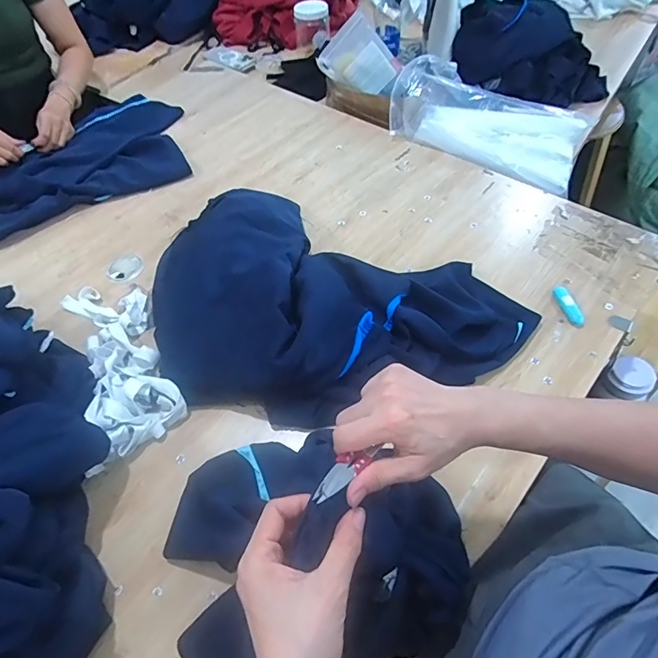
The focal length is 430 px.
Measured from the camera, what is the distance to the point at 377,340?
57.2cm

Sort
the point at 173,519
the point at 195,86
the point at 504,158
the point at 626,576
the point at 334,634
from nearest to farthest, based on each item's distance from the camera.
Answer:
1. the point at 334,634
2. the point at 626,576
3. the point at 173,519
4. the point at 504,158
5. the point at 195,86

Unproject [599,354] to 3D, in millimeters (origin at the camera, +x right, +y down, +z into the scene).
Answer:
(368, 35, 588)

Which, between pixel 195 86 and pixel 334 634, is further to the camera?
pixel 195 86

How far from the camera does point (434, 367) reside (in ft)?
1.900

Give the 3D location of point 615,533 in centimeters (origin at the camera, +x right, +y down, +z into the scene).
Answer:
(28.5, 20.4, 43.1)

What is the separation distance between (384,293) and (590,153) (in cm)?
94.9

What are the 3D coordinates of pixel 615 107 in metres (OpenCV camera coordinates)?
(0.745, -0.574, 1.124)

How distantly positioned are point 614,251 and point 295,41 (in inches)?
41.11

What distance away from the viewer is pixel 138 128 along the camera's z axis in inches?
37.26

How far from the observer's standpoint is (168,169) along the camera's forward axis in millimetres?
876

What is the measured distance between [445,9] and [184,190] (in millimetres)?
689

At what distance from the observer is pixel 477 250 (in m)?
0.699

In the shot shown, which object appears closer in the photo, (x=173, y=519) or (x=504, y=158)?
(x=173, y=519)

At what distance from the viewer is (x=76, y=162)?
2.997 ft

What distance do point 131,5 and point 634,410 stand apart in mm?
1553

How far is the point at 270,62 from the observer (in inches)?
46.15

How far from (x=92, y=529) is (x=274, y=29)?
1315mm

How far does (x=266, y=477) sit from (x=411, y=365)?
234 mm

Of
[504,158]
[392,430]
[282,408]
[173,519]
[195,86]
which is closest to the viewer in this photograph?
[392,430]

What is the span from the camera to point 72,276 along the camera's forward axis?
2.452ft

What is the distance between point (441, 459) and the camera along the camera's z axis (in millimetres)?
323

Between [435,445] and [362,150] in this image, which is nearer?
[435,445]
